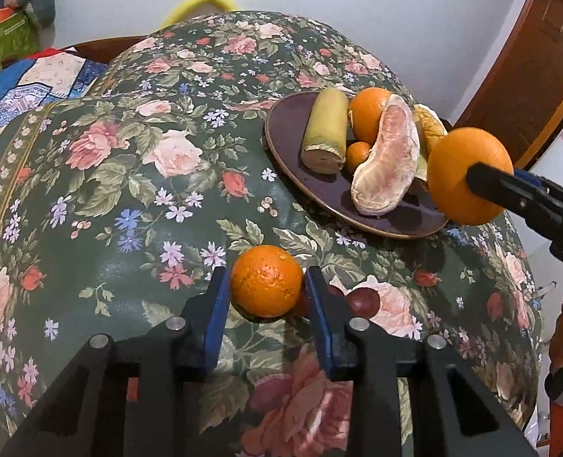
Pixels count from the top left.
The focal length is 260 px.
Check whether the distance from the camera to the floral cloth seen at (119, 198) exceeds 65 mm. yes
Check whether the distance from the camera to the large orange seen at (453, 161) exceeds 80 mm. yes
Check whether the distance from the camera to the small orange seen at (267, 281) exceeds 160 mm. no
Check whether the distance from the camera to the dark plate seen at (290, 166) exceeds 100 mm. yes
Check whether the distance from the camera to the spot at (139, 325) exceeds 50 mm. yes
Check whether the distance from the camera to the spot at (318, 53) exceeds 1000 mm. no
